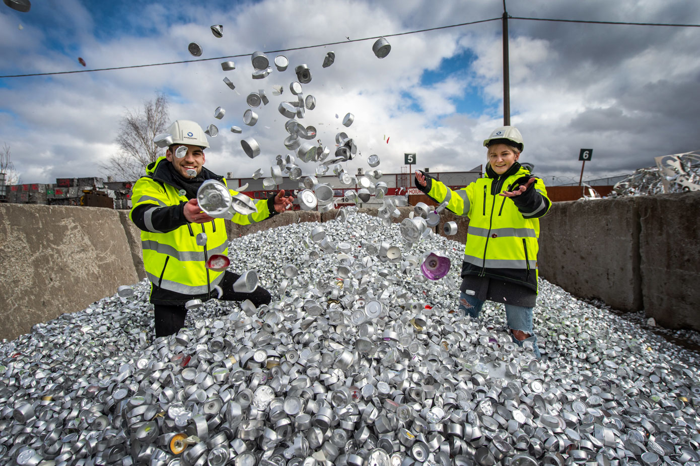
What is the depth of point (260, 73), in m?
3.113
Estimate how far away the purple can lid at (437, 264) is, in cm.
287.7
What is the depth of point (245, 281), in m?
2.412
